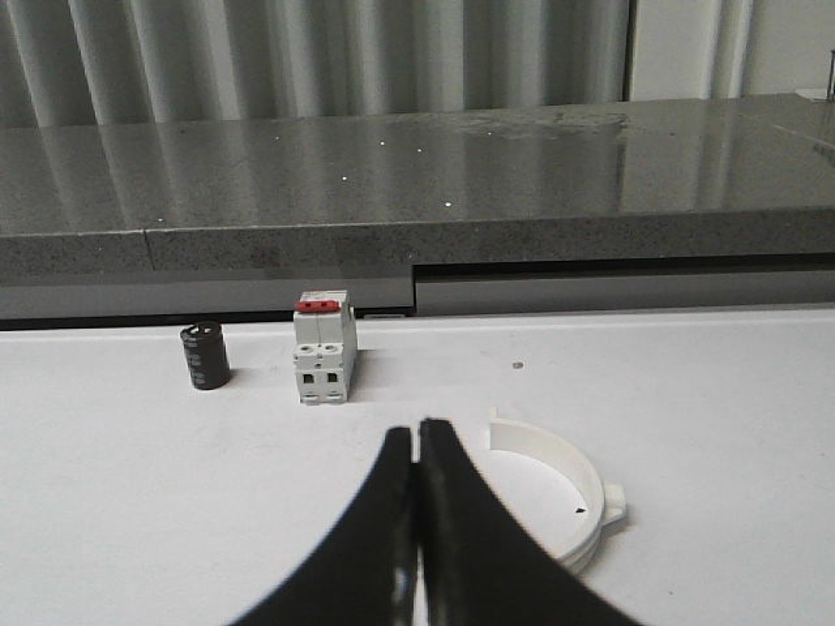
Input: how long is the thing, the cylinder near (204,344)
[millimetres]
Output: 52
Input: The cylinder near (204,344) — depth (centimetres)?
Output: 48.6
